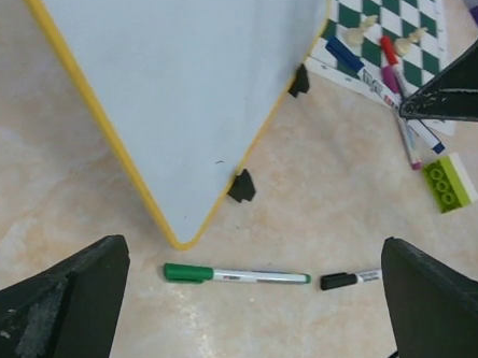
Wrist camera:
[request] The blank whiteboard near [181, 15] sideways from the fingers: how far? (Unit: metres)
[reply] Left by 0.045 m
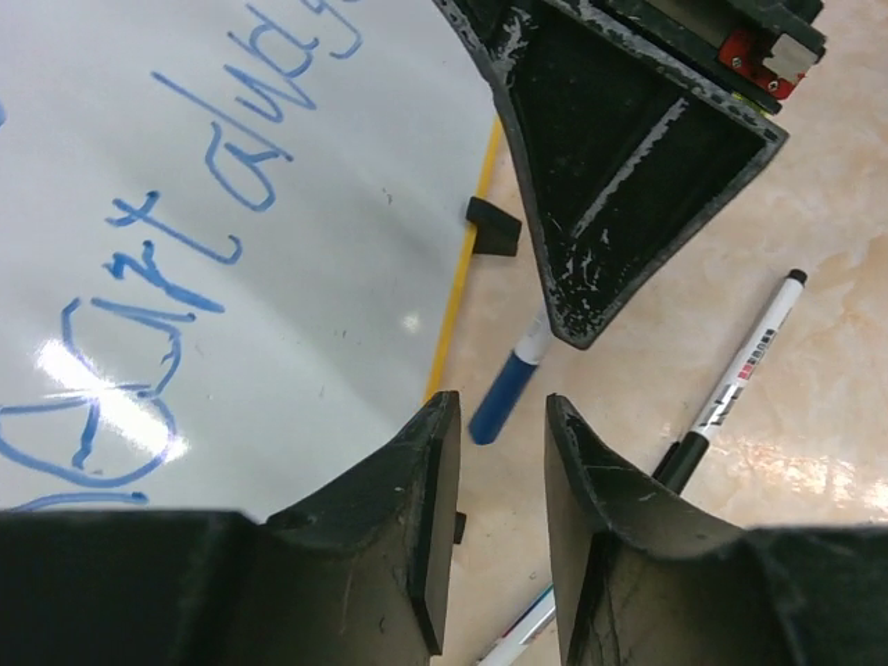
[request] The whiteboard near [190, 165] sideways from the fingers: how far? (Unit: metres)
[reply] Left by 0.117 m
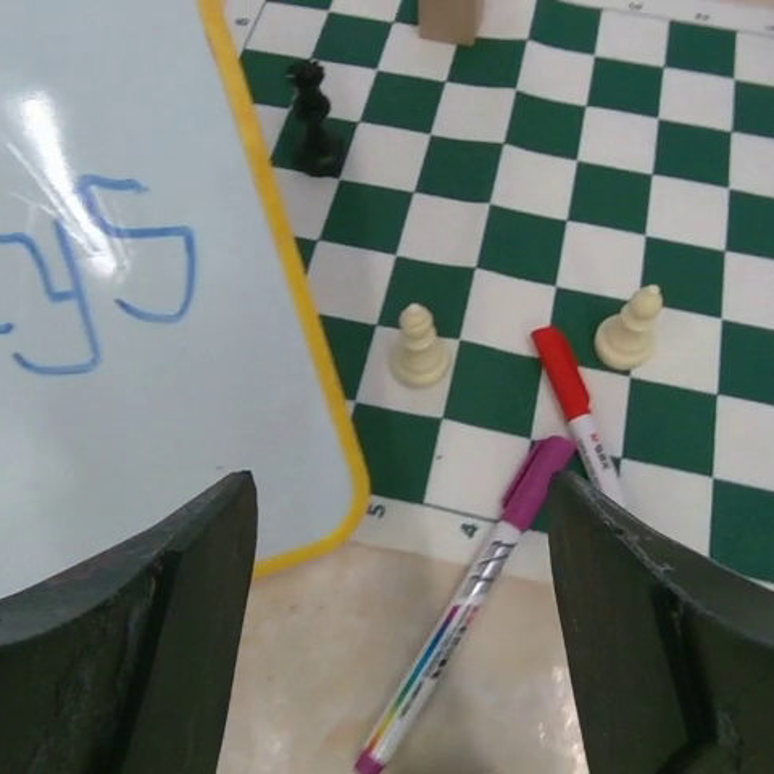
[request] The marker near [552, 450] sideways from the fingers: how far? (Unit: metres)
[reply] Right by 0.055 m
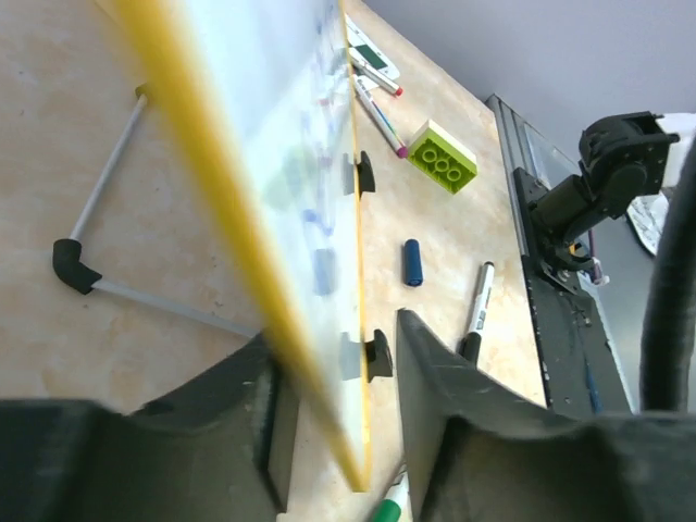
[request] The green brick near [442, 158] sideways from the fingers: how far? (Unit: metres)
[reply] Right by 0.092 m
